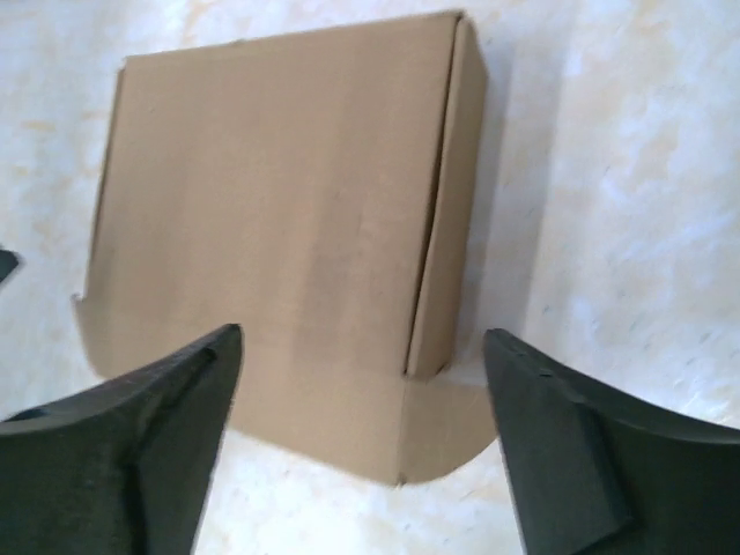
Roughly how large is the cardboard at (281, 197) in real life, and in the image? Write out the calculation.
Real size ≈ 23.9 cm
Edge pixels: (278, 37), (287, 448)
Size in the image = √((287 − 278)² + (448 − 37)²) = 411 px
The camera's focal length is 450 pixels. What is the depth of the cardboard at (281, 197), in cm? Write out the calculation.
Depth = focal length × real size ÷ size in the image = 450 × 23.9 ÷ 411 = 26.2 cm
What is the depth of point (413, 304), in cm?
22.0
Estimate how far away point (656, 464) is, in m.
0.06
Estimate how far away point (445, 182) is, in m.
0.22
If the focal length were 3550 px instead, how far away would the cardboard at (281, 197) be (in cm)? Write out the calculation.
Depth = focal length × real size ÷ size in the image = 3550 × 23.9 ÷ 411 = 206.4 cm
